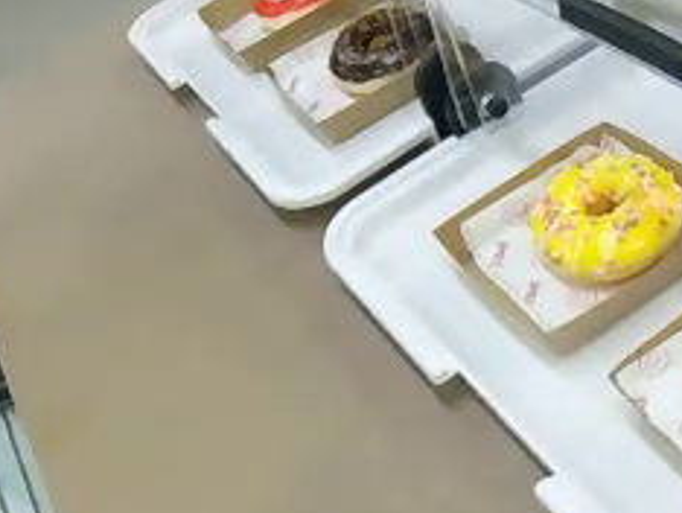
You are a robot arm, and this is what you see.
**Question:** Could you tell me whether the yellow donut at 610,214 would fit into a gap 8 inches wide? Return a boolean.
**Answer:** true

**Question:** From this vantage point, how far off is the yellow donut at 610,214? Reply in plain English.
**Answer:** Estimated at 24.3 inches.

